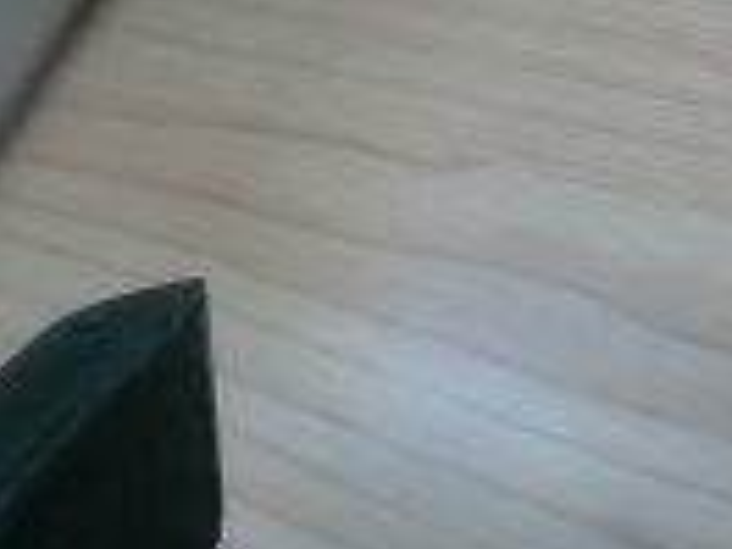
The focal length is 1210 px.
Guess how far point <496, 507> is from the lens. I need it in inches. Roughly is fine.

6in

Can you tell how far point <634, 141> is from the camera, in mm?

170mm

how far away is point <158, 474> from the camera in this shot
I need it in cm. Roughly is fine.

9cm

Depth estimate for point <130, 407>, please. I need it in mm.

82mm

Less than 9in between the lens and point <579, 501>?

yep

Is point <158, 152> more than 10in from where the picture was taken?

nope

